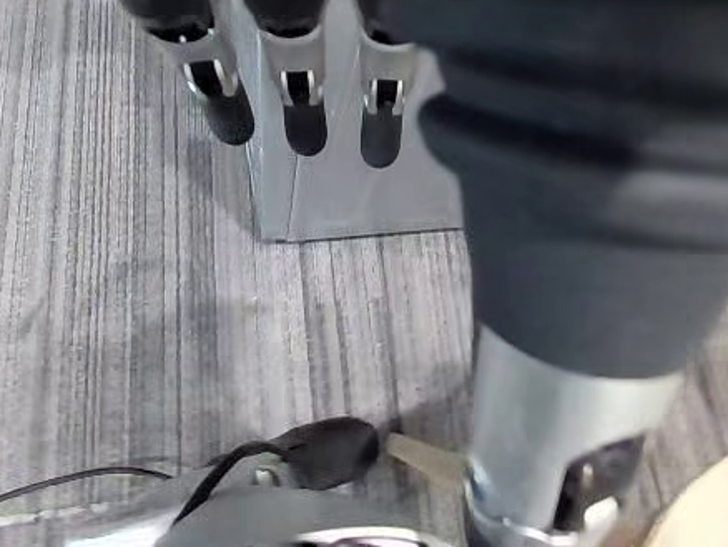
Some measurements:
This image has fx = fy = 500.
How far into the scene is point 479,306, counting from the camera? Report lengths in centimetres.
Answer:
8.0 centimetres
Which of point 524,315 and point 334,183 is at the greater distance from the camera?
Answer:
point 334,183
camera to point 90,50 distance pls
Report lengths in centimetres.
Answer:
62.3 centimetres
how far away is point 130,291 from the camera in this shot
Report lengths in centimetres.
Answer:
57.0 centimetres
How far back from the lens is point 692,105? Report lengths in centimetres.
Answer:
4.8 centimetres
